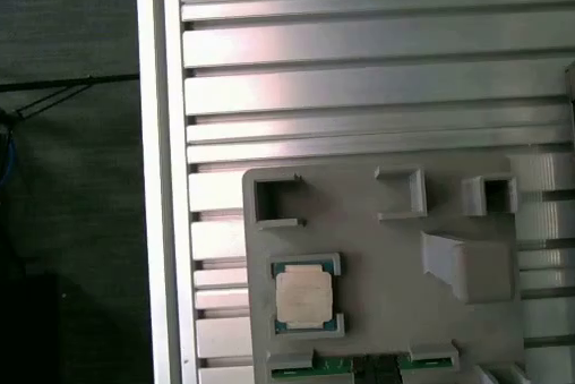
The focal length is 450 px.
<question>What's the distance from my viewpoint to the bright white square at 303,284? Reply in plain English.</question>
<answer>Measured from the camera, the bright white square at 303,284 is 34.6 centimetres away.</answer>
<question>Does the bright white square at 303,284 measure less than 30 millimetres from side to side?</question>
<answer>No</answer>
